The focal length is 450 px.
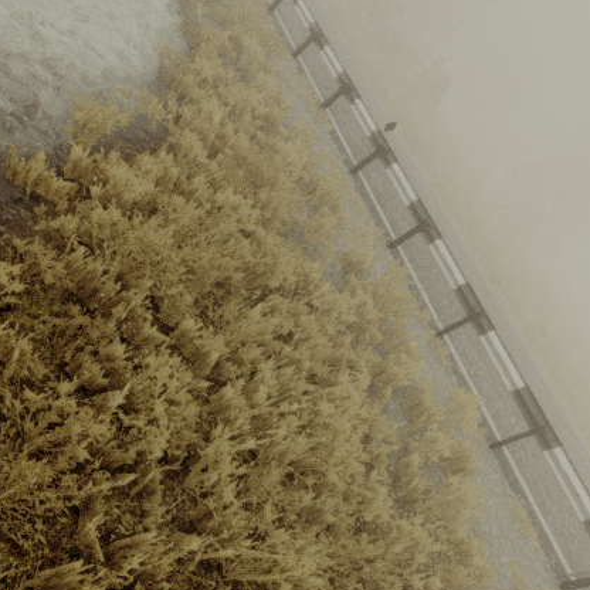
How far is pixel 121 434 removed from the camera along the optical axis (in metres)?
2.92

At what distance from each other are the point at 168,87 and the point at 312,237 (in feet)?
9.47

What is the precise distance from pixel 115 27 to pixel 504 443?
335 inches

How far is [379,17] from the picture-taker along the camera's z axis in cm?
3240

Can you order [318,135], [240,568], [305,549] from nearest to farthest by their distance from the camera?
[240,568] < [305,549] < [318,135]

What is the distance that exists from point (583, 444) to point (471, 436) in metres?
7.88

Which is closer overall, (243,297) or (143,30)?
(243,297)

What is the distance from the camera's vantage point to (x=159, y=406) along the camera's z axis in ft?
9.33

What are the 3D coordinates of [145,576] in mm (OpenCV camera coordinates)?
(-833, 1556, 2544)

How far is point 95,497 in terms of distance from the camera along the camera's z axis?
2.53 metres

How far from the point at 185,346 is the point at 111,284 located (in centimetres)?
93

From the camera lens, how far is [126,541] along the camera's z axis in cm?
250

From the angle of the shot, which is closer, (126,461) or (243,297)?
(126,461)

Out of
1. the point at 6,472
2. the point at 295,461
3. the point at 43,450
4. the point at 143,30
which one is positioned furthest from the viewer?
the point at 143,30

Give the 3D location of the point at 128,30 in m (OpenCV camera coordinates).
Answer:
(-2.38, -3.77, 6.28)

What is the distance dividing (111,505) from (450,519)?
3.74 m

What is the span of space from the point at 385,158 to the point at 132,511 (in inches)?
343

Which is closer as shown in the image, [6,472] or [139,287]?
[6,472]

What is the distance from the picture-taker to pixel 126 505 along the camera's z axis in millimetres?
2841

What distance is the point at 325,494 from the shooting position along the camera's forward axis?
155 inches

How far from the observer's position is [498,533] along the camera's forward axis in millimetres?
6241

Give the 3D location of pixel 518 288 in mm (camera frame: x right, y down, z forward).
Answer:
(8677, -280, 17952)

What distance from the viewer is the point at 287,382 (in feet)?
14.0
